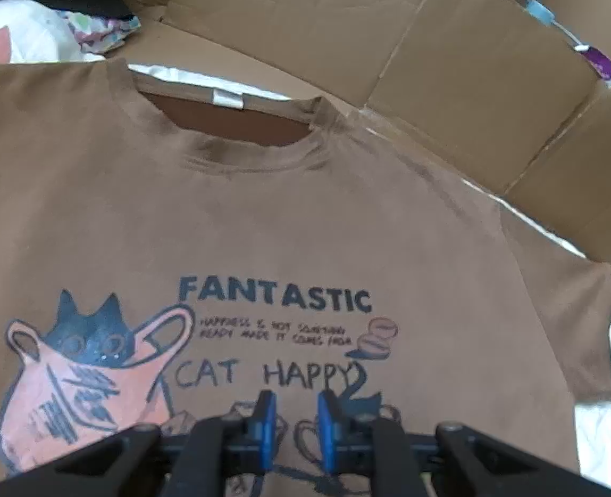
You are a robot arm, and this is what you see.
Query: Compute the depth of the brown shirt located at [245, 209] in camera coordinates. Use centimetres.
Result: 24.3 cm
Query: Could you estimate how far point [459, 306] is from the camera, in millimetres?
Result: 267 mm
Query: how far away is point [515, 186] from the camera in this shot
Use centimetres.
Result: 44.1 cm
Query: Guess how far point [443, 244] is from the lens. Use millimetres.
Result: 302 mm
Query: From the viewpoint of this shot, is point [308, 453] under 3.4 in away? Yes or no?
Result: no
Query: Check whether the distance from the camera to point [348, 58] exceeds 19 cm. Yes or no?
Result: yes
